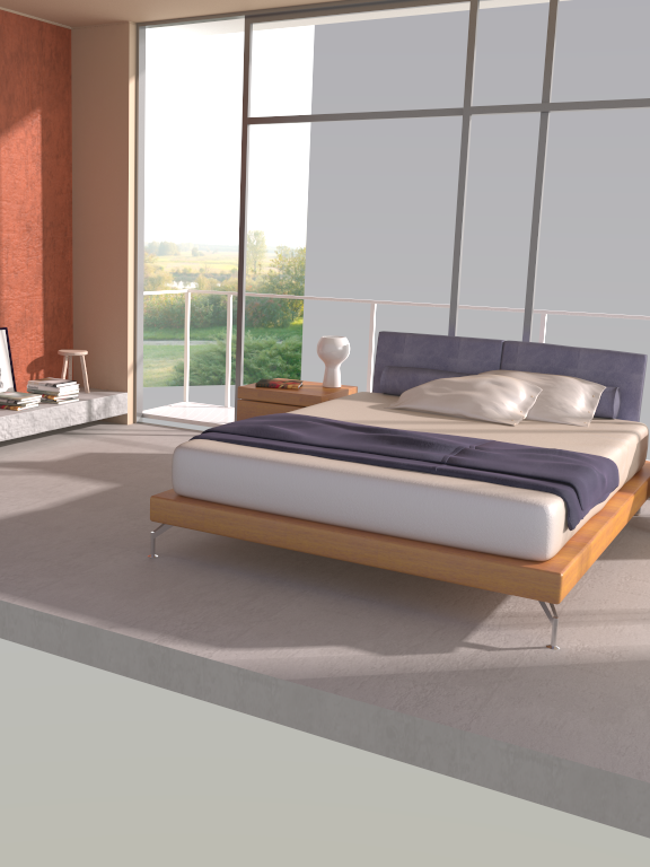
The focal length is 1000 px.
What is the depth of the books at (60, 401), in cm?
778.0
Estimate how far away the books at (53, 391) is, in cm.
776.7
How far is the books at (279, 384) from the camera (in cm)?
679.6
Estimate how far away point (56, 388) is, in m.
7.742
